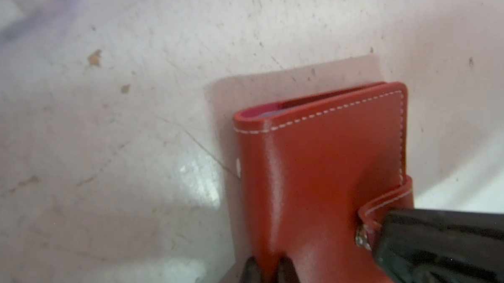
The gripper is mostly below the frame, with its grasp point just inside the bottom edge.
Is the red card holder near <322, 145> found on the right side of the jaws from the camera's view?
yep
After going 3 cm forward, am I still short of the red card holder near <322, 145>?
nope
